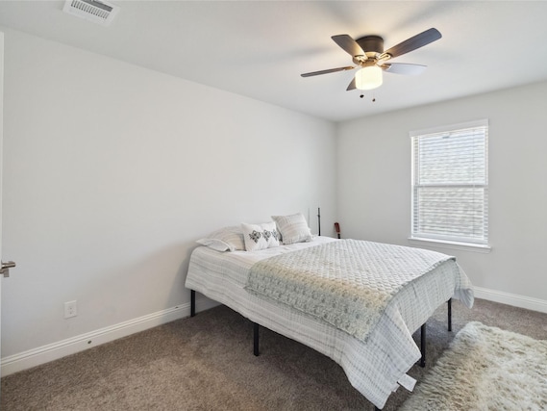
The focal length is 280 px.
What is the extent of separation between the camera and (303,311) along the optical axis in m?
1.85

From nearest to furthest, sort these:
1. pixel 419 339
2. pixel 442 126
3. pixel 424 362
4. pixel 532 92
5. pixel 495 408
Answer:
pixel 495 408 < pixel 424 362 < pixel 419 339 < pixel 532 92 < pixel 442 126

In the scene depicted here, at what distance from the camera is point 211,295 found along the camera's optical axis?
8.52ft

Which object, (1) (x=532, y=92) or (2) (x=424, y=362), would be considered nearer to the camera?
(2) (x=424, y=362)

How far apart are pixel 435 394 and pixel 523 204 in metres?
2.43

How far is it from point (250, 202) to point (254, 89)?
1298mm

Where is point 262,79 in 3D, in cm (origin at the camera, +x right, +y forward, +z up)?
(-10, 287, 127)

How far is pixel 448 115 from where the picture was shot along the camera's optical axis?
3.47 meters

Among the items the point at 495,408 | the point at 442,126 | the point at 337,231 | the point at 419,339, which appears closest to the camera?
the point at 495,408

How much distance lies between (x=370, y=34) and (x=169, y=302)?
9.59ft

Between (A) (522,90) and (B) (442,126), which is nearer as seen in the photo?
(A) (522,90)

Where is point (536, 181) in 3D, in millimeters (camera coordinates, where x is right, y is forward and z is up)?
(2797, 2908, 255)

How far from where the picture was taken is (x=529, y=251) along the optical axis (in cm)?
297

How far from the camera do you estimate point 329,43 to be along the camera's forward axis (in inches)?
84.8

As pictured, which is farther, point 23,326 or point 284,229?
point 284,229

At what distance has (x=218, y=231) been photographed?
9.70 feet

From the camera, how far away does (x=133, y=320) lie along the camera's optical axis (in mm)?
2617

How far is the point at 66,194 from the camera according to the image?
2.27 meters

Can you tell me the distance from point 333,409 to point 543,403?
126cm

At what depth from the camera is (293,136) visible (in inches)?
157

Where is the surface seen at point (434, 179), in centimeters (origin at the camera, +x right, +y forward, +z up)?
(212, 366, 34)

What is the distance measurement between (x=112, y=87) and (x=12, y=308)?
1.85 m

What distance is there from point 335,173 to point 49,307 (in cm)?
390
